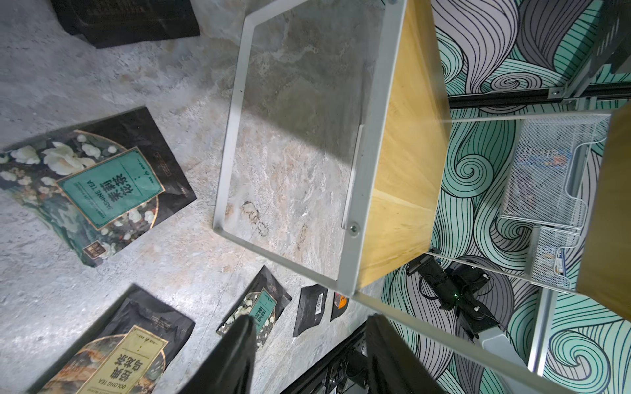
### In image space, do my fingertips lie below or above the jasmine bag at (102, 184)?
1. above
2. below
2. below

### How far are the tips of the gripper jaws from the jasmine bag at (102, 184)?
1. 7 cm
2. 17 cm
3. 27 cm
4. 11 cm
2. 17 cm

